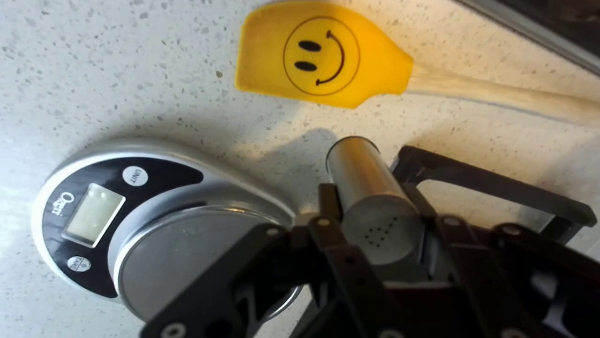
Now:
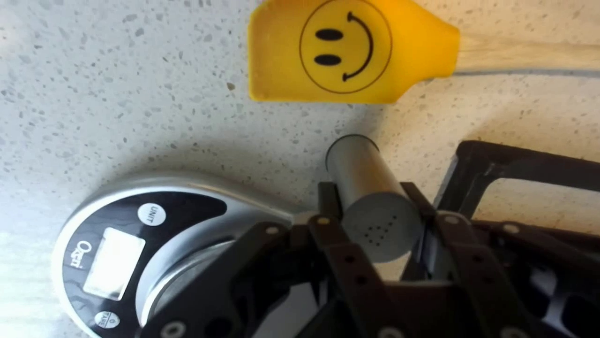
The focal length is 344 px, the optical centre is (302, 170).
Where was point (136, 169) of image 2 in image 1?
[123, 134]
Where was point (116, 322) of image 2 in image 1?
[87, 266]
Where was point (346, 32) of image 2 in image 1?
[323, 46]
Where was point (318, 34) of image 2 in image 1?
[300, 43]
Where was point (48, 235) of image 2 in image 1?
[28, 183]
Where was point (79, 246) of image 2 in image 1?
[63, 196]
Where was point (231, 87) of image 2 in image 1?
[219, 75]
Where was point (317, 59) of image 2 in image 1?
[296, 64]
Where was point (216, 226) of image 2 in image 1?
[191, 192]
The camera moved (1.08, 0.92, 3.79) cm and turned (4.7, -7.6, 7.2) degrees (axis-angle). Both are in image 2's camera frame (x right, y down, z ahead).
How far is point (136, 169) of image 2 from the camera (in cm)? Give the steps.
Same point in image 1: (123, 134)
Lens distortion: small
Without the rotation = (123, 134) rotated by (-4.7, 7.6, -7.2) degrees = (177, 182)
Shift in x = 177 − 136 = 41 px
Pixels from centre = 177 − 302 = -125 px
Depth = (focal length × move right − pixels from centre × move ahead) ÷ shift = (344 × 1.08 − (-125) × 3.79) ÷ 41 = (371.52 − (-473.75)) ÷ 41 = 845.27 ÷ 41 = 20.6 cm
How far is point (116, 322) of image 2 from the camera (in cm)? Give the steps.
Same point in image 1: (87, 266)
Lens distortion: small
Without the rotation = (87, 266) rotated by (-4.7, 7.6, -7.2) degrees = (155, 312)
Shift in x = 155 − 116 = 39 px
Pixels from centre = 155 − 302 = -147 px
Depth = (focal length × move right − pixels from centre × move ahead) ÷ shift = (344 × 1.08 − (-147) × 3.79) ÷ 39 = (371.52 − (-557.13)) ÷ 39 = 928.65 ÷ 39 = 23.8 cm
